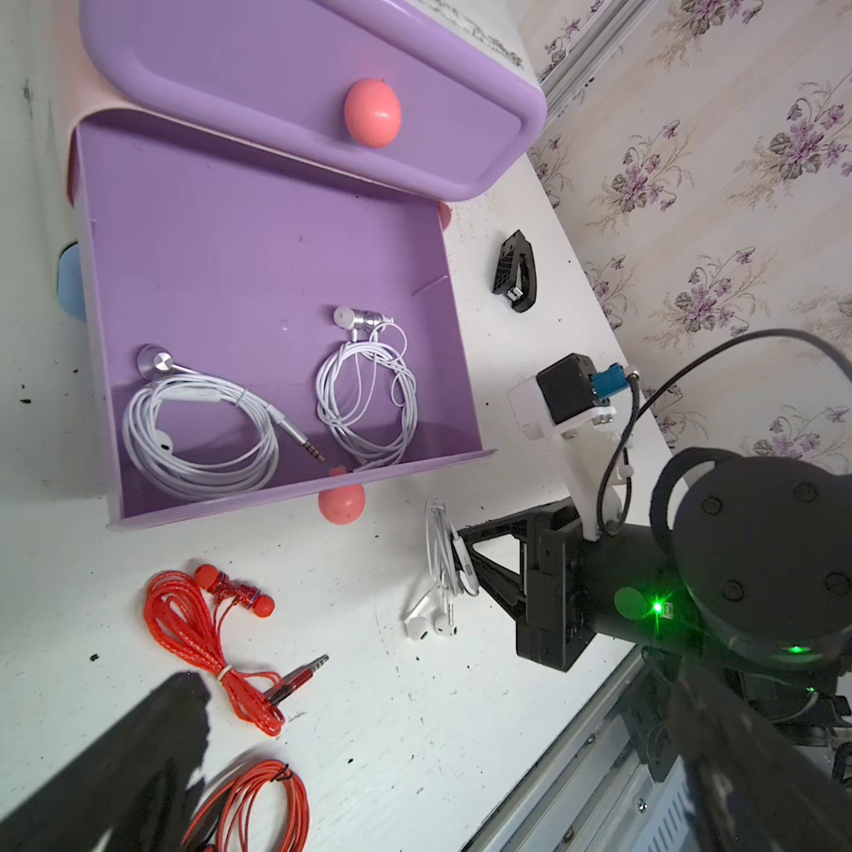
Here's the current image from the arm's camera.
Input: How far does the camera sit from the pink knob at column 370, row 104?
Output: About 19.3 centimeters.
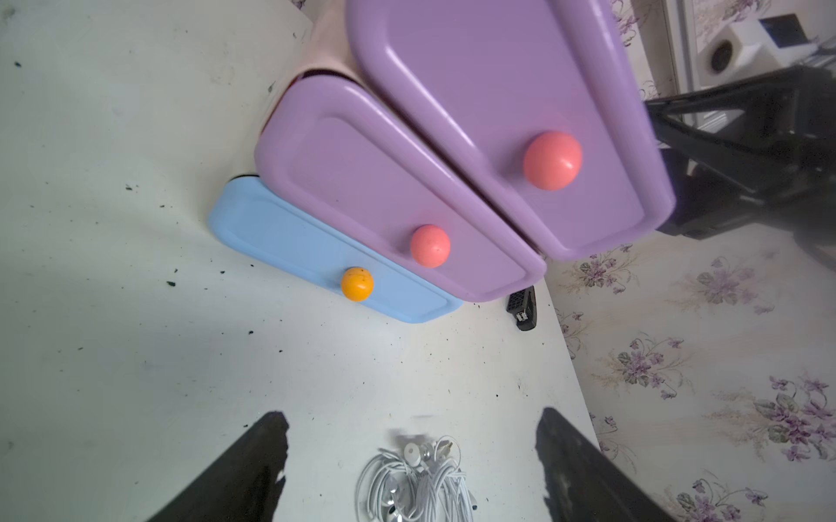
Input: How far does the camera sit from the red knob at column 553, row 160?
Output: About 12.6 centimeters.
